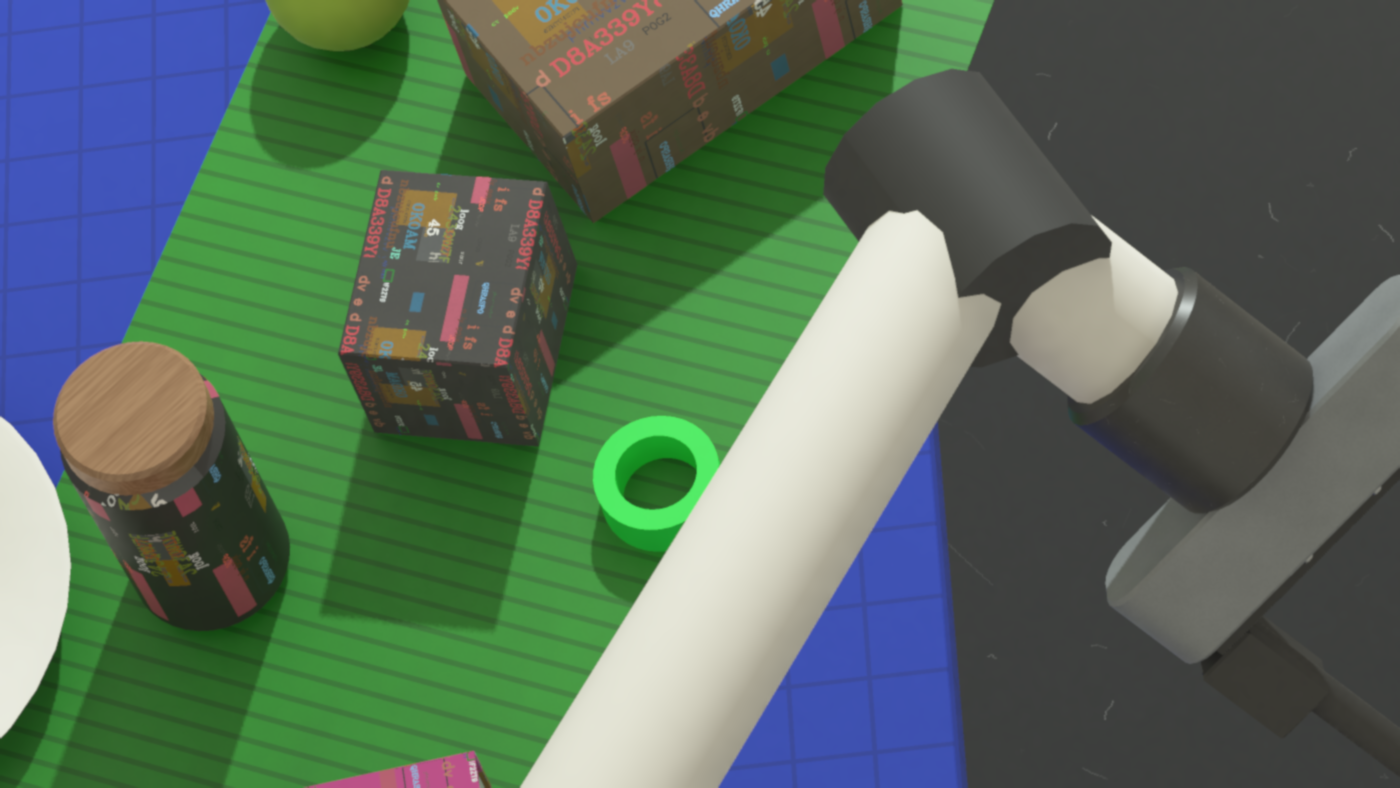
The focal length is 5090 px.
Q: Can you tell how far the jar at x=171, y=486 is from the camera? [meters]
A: approximately 1.86 meters
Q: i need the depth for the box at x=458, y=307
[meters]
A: approximately 1.94 meters
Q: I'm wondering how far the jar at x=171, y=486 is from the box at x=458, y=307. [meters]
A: approximately 0.14 meters
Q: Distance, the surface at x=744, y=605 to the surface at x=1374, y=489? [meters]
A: approximately 0.25 meters
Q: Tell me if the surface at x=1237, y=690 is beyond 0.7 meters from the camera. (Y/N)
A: Y
